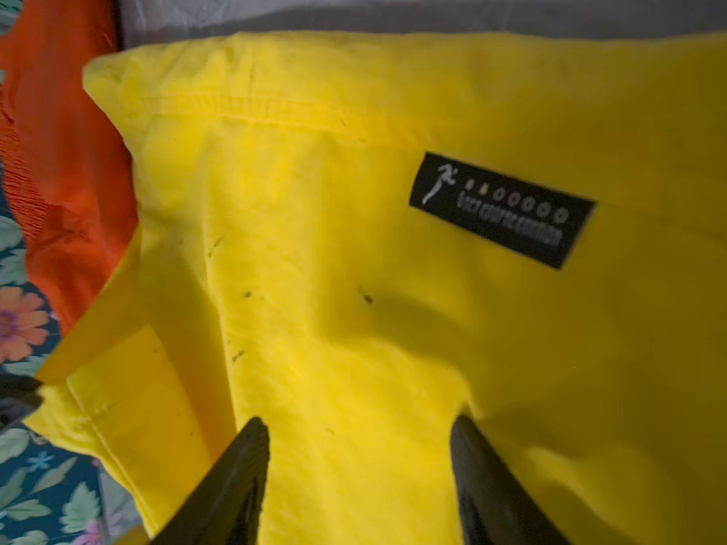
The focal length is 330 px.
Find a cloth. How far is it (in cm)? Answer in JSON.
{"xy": [66, 158], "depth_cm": 26.2}
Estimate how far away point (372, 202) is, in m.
0.101
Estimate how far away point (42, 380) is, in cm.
14.1
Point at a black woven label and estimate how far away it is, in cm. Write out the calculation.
Pixel: (529, 218)
Opposite edges: (419, 169), (577, 236)
Apparent span = sqrt((577 - 419)^2 + (236 - 169)^2) = 172 px
Actual span: about 3.9 cm
Distance = focal length * actual span / apparent span = 330 * 3.9 / 172 = 7.5 cm
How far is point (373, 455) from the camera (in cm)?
11.3
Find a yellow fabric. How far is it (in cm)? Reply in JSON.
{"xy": [296, 302], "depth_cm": 12.4}
